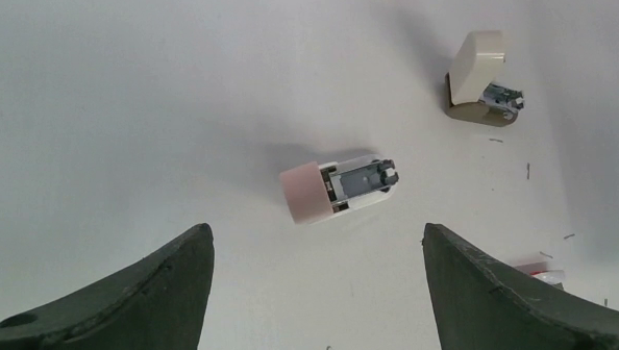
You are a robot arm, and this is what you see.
### Compared with the spot at x=331, y=82, is the spot at x=304, y=311 farther from the camera? Return a boolean.
False

### What's the depth of the spot at x=448, y=42 in this frame?
31.2 centimetres.

### Camera-to-spot at x=379, y=79 range?
28.0 centimetres.

